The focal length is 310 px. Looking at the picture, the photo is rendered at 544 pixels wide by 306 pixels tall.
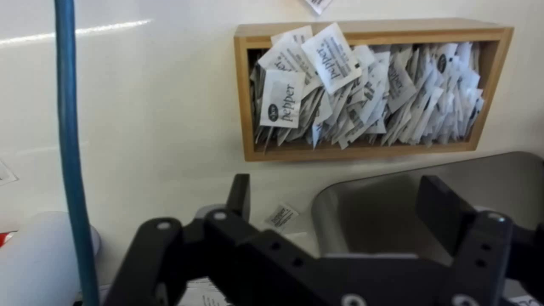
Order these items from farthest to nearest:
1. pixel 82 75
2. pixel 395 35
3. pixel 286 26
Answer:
pixel 82 75 → pixel 286 26 → pixel 395 35

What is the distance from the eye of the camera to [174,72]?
0.260m

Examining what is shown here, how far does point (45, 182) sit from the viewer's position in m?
0.307

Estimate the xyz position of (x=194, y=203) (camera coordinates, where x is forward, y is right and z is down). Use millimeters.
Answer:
(327, -84, 52)

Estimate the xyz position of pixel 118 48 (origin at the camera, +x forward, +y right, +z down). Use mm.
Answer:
(249, -124, -84)

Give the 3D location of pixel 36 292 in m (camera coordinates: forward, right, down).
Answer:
(0.249, -0.189, 0.110)

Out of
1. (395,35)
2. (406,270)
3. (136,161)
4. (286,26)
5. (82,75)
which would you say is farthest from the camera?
(136,161)

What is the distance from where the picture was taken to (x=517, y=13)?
0.838 feet

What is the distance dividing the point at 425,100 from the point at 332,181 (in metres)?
0.135

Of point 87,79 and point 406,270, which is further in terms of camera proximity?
point 87,79

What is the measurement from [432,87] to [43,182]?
0.354 m

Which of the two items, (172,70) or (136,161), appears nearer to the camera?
(172,70)

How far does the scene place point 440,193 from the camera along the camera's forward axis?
139 millimetres

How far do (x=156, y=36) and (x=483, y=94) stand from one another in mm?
248

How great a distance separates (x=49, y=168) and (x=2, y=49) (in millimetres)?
110

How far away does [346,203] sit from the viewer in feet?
0.996

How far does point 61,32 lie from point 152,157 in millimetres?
155

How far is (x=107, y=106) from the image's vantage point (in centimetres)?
27.1

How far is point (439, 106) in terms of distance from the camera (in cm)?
21.8

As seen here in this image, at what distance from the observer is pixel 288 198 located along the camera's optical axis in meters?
0.331

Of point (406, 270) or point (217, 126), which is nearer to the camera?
point (406, 270)

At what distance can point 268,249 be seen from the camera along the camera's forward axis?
8.9 centimetres

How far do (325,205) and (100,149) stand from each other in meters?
0.221
